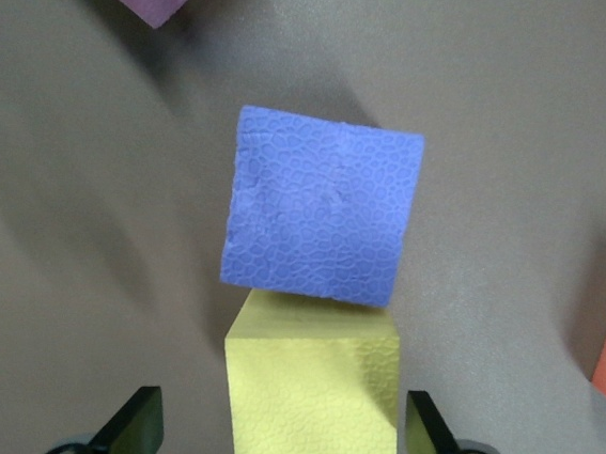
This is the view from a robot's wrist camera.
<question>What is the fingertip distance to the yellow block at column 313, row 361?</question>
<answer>3.6 cm</answer>
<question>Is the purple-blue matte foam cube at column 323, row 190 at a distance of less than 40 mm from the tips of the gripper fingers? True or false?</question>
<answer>false</answer>
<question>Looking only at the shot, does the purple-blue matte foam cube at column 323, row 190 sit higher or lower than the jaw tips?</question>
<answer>higher</answer>
